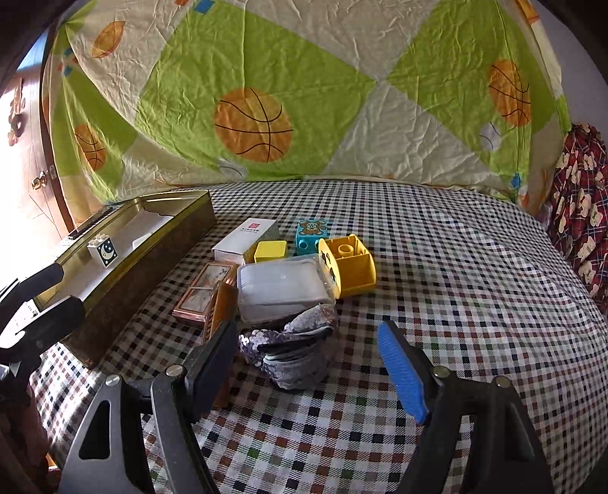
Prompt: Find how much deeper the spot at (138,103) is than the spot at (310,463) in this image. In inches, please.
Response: 9.3 in.

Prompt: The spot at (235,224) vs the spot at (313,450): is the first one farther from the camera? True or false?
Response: True.

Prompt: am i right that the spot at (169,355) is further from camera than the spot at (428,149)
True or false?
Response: False.

